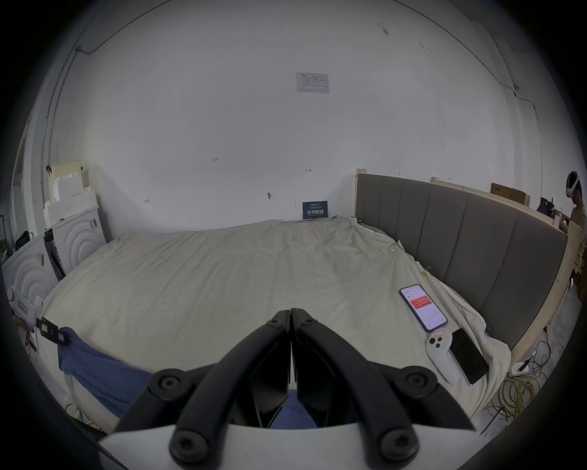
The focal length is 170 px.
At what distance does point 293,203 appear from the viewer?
116.0 cm

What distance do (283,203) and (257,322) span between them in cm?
87.9

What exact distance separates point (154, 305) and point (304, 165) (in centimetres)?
108.6

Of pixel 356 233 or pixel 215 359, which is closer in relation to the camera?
pixel 215 359

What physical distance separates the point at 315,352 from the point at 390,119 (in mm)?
1490

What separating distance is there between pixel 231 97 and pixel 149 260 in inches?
42.94

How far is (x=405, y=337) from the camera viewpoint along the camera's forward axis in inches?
11.69

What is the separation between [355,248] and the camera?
2.255 feet

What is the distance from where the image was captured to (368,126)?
1.00 metres

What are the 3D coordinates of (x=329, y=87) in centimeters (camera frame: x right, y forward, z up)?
(24.4, 88.4, 100.3)

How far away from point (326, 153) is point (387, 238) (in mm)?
698

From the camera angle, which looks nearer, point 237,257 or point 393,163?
point 237,257

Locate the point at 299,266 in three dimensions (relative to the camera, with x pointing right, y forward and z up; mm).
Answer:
(19, 604, -111)

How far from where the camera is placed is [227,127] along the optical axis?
36.62 inches

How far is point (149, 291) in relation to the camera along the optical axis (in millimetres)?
455

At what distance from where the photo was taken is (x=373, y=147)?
1065 millimetres

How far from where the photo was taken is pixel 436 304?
34.9 cm

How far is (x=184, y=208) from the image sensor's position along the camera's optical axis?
1082mm

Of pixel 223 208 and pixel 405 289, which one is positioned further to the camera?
pixel 223 208

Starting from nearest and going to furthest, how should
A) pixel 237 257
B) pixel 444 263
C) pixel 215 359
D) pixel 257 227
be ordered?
pixel 215 359, pixel 444 263, pixel 237 257, pixel 257 227

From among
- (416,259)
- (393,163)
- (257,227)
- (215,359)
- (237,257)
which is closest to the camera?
(215,359)

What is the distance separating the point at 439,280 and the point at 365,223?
605 millimetres

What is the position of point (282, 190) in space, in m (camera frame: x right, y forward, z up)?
(-0.078, 1.122, 0.297)
